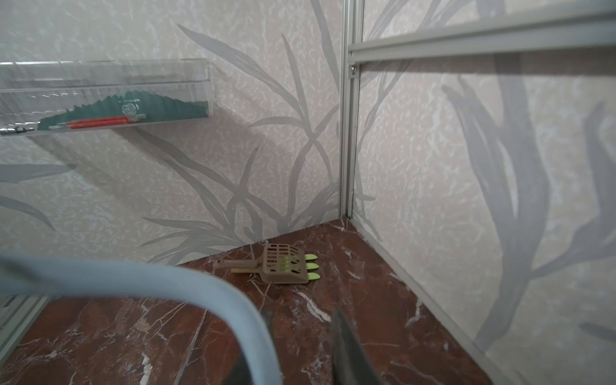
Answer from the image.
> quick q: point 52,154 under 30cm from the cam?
no
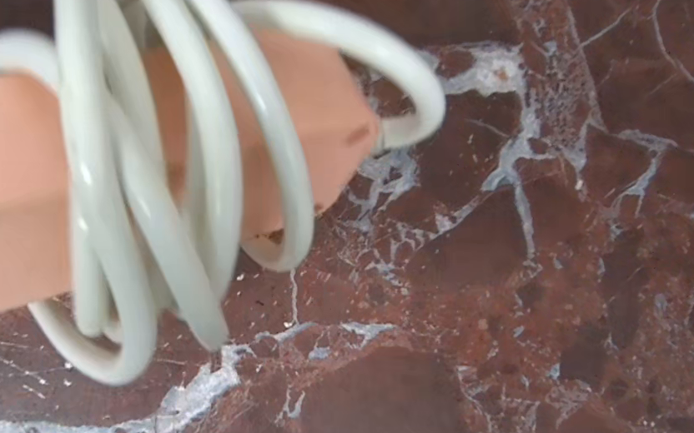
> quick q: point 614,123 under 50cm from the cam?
yes
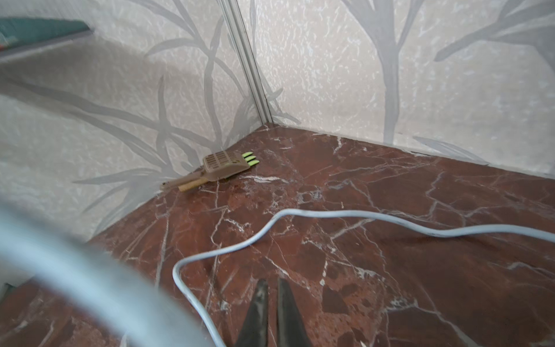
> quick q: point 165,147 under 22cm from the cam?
no
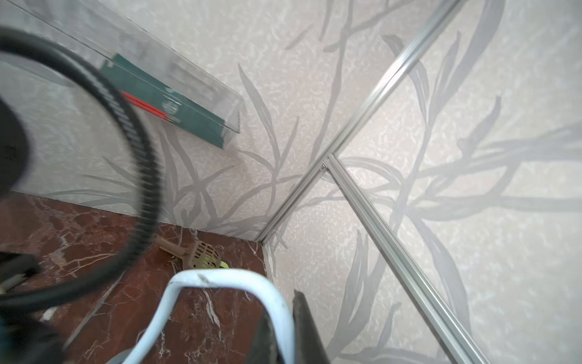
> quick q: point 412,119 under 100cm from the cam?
yes
